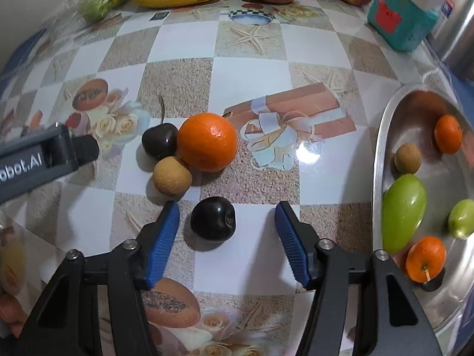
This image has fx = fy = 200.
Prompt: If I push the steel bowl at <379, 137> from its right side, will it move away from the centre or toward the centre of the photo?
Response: toward the centre

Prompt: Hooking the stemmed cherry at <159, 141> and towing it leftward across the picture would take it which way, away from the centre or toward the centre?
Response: away from the centre

